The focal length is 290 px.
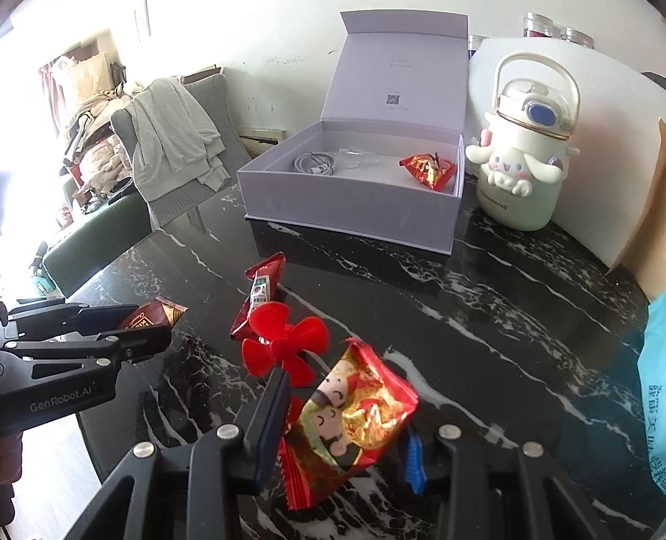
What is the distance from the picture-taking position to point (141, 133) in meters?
0.699

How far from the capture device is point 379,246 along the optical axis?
267 mm

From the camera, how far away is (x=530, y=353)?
16.9cm

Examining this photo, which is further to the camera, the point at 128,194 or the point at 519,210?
the point at 128,194

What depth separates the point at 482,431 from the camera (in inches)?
5.31

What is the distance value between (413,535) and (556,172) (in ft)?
0.935

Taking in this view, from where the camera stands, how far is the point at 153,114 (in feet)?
2.359

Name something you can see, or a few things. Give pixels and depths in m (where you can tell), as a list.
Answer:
- open lilac box (352, 210): 0.264 m
- coiled cable (312, 162)
- red packet (427, 170): 0.326 m
- red figure-printed snack pouch (352, 416): 0.090 m

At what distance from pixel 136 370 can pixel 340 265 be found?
0.638ft

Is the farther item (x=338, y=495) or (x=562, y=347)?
(x=562, y=347)

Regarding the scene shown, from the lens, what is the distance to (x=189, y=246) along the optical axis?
0.296 m

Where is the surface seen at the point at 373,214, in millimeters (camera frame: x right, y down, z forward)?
(36, -51, 258)

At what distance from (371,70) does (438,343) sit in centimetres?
45.0

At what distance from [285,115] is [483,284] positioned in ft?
3.051

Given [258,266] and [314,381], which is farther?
[258,266]

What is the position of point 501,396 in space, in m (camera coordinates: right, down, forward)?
(0.108, 0.078, 0.149)

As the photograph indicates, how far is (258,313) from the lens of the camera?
0.539 feet

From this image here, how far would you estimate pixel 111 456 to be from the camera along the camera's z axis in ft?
0.414
